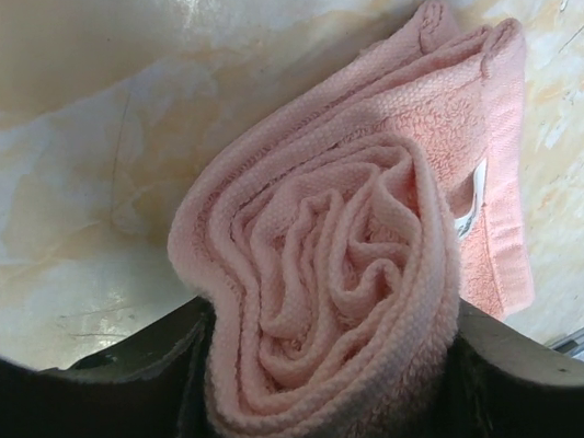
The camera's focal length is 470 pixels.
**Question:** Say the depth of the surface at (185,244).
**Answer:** 4.6 in

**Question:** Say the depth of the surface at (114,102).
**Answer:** 3.9 in

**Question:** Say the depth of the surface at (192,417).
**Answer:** 3.0 in

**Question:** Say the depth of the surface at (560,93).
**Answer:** 7.6 in

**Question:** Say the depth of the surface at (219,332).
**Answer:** 3.8 in

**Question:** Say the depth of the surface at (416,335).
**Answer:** 3.4 in

